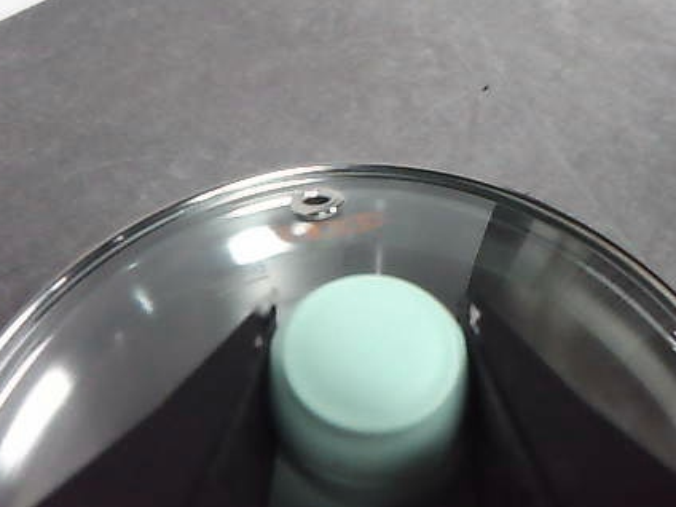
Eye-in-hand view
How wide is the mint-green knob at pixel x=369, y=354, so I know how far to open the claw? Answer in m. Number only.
0.025
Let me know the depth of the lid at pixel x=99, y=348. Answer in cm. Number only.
16.4
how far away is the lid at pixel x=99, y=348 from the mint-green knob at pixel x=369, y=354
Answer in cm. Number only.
8.5
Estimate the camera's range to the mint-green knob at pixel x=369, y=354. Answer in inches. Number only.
4.2
